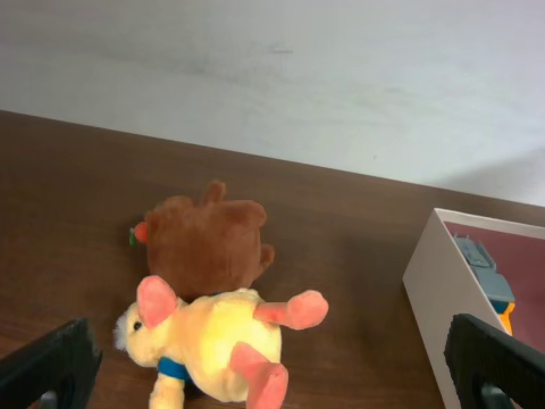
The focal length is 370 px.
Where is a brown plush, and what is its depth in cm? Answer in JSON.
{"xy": [208, 255], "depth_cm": 28.9}
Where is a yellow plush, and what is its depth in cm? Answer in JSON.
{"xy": [210, 340], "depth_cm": 21.9}
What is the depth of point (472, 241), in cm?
36.5
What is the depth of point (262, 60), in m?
0.553
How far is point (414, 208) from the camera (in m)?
0.553
